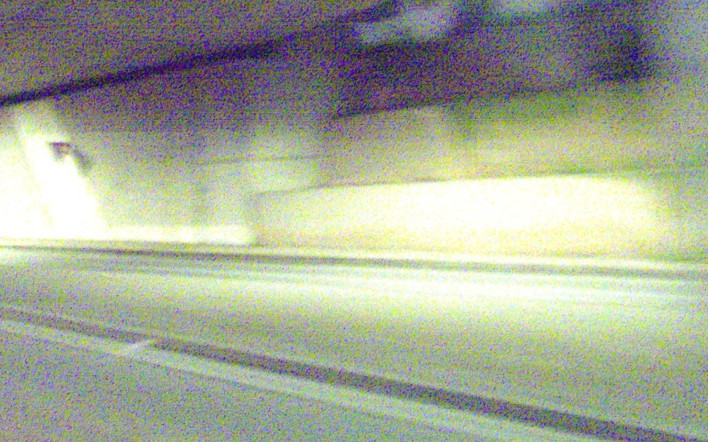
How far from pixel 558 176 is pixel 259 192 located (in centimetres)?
701

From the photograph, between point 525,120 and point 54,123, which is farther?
point 54,123

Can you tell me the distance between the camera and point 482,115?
1583 centimetres

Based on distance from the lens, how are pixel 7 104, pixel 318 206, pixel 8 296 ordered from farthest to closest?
1. pixel 7 104
2. pixel 318 206
3. pixel 8 296

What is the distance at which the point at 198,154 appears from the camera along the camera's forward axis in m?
18.5

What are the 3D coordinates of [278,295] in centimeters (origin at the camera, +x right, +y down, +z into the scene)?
(-96, 92, 889)

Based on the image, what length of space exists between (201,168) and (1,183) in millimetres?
9249

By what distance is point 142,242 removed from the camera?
19698mm

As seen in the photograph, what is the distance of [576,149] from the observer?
1491 centimetres

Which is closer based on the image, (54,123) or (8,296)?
(8,296)

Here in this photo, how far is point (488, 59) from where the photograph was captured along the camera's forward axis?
55.7ft

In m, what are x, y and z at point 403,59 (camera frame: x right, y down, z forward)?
(1.19, -3.97, 18.02)

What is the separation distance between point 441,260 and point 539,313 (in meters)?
6.53

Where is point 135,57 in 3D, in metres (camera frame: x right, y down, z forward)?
(-5.72, -4.19, 17.63)

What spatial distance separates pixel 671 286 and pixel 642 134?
15.2 ft

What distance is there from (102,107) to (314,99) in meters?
6.96

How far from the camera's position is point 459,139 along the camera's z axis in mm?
16128

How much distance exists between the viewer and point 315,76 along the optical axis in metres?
18.0

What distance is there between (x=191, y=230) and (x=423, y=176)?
21.3 feet

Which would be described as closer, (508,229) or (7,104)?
(508,229)

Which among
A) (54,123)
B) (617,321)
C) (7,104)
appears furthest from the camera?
(7,104)

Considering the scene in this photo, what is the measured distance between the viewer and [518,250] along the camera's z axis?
1437 centimetres

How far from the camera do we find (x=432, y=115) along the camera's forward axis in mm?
16408
